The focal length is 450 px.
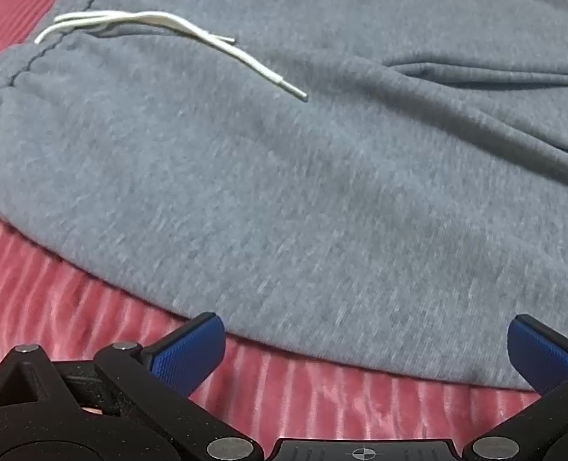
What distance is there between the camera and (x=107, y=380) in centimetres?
8.5

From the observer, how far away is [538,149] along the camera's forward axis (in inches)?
9.65

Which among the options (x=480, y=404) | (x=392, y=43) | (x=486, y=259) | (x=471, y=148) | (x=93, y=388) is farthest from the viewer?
(x=392, y=43)

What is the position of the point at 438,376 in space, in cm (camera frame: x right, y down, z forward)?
(6.6, 6.5, 18.2)

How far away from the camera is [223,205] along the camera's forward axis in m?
0.236

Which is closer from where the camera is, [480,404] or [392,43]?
[480,404]

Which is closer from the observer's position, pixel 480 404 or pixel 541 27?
pixel 480 404

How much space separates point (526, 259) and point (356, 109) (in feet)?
0.474

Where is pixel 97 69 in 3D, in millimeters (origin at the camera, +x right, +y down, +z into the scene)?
(-135, -109, 282)

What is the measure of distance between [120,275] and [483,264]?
18.2 centimetres

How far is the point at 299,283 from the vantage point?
0.211m

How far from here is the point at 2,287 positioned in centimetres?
21.5

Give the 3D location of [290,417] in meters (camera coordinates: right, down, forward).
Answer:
(0.000, 0.079, 0.179)

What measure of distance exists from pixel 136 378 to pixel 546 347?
9.9cm

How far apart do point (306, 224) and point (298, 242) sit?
0.012 metres

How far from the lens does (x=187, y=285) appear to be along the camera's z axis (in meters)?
0.209

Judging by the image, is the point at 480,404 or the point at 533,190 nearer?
the point at 480,404

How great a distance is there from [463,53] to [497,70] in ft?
0.094

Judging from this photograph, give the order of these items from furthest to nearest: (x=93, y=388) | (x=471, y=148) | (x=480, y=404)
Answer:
(x=471, y=148) → (x=480, y=404) → (x=93, y=388)

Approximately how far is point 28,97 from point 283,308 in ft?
0.728

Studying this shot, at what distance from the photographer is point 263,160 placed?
0.844 feet

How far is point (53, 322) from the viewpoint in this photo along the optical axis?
0.205 metres

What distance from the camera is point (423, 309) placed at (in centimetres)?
20.1
